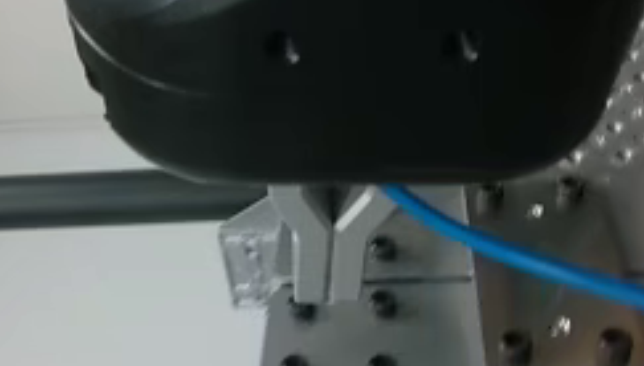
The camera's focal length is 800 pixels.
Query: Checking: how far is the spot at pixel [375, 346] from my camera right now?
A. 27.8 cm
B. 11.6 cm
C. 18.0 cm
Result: A
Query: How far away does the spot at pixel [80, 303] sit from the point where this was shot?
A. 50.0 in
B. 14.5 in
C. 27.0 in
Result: A
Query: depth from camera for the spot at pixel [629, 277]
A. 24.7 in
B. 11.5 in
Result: B
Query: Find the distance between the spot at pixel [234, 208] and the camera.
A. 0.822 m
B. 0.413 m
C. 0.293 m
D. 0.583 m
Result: B
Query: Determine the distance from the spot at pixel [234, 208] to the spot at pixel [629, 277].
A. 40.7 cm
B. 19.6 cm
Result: B
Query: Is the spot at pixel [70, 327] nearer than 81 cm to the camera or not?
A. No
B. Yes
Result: A
